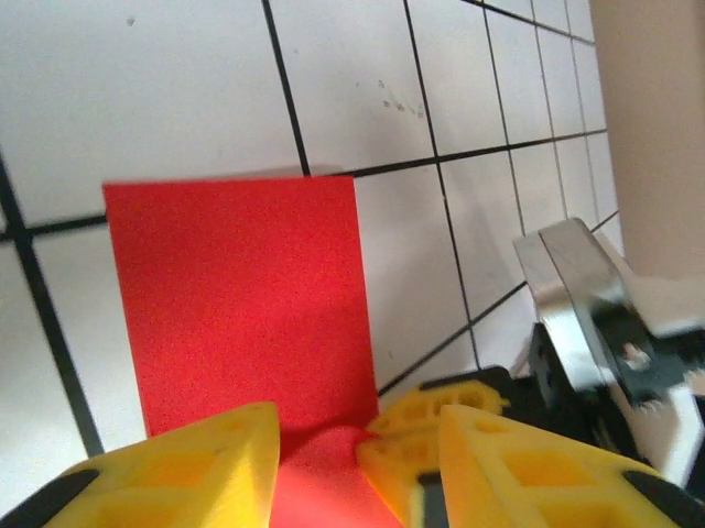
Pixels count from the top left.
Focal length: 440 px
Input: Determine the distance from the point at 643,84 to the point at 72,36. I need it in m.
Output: 0.631
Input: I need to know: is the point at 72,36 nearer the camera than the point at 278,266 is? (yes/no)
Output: Yes
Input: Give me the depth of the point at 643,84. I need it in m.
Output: 0.538
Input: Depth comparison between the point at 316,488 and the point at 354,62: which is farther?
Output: point at 354,62
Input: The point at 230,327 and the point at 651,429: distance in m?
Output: 0.141
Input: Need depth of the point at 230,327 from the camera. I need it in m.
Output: 0.149
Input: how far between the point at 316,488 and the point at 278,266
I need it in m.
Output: 0.088
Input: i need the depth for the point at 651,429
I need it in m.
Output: 0.138
